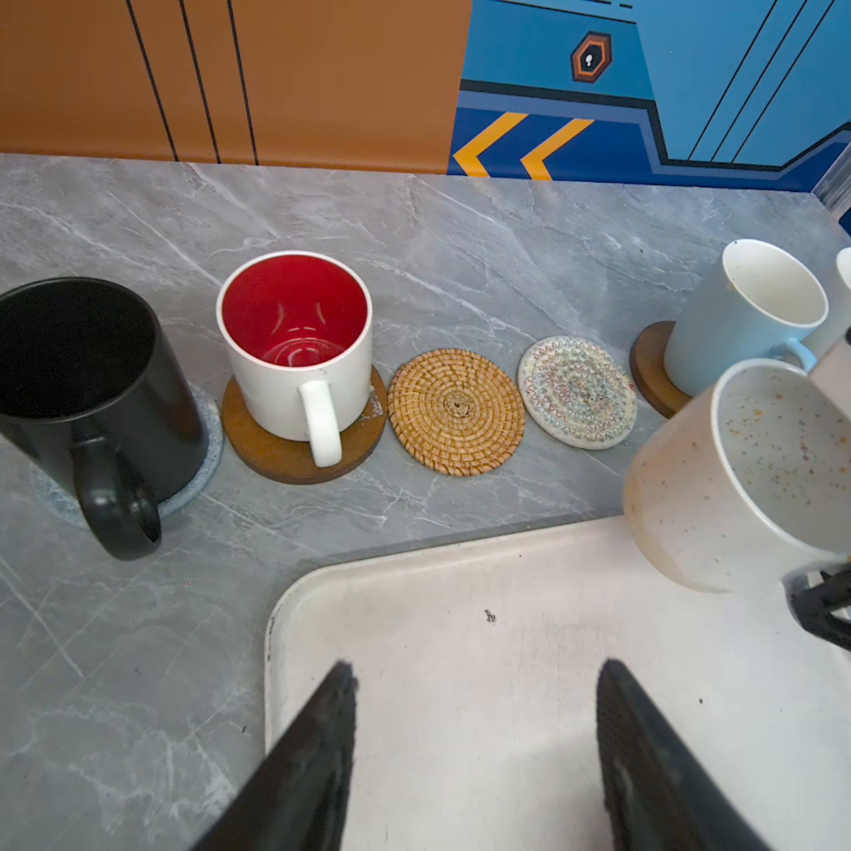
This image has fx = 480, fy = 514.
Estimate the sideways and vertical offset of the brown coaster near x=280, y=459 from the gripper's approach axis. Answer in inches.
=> You'd move 5 in to the left and 3 in down.
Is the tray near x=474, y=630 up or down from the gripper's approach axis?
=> In the end effector's frame, pointing straight at the tray near x=474, y=630 requires the gripper to move down.
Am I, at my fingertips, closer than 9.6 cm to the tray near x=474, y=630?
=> no
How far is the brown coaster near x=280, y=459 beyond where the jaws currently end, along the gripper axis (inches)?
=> 8 in along the approach axis.
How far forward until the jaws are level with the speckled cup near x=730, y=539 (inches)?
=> I'd say 4 in.
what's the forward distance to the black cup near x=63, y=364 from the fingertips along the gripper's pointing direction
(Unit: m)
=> The black cup near x=63, y=364: 0.19 m.
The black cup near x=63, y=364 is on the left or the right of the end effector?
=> left
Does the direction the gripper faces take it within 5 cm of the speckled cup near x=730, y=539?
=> no
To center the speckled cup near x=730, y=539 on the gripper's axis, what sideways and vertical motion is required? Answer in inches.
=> To line the gripper up with the speckled cup near x=730, y=539 in its own frame, it should move 4 in to the right and 2 in down.
